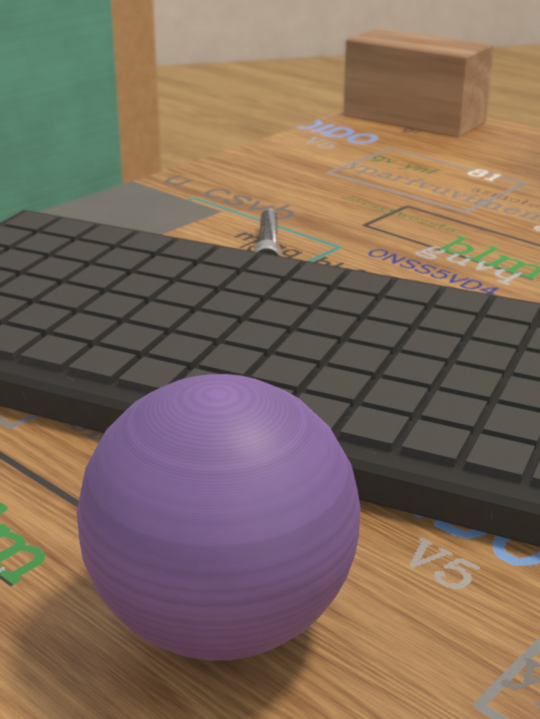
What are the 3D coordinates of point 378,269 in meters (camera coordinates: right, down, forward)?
(0.046, -0.039, 0.472)

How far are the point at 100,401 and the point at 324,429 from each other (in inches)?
4.56

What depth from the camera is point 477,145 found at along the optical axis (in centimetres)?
62.3

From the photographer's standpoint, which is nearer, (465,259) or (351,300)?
(351,300)

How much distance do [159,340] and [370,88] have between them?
330 mm

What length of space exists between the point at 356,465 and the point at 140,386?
7.7 cm

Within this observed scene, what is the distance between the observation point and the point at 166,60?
359.3cm

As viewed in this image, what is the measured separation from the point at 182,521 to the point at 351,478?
0.04 meters

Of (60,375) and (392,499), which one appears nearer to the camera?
(392,499)

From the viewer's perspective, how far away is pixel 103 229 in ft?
1.53

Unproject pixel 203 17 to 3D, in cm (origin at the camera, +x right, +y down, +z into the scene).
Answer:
(-21.4, -110.1, 355.8)

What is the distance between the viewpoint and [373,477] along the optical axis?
31.7 cm

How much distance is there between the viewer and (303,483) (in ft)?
0.78

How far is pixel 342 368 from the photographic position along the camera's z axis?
1.189 ft

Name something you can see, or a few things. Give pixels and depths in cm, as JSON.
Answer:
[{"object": "ball", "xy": [218, 517], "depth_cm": 23.0}, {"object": "keyboard", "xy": [299, 330], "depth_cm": 38.6}]

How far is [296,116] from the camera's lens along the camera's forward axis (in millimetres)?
3088

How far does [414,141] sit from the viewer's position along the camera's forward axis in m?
0.63

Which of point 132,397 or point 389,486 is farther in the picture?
point 132,397
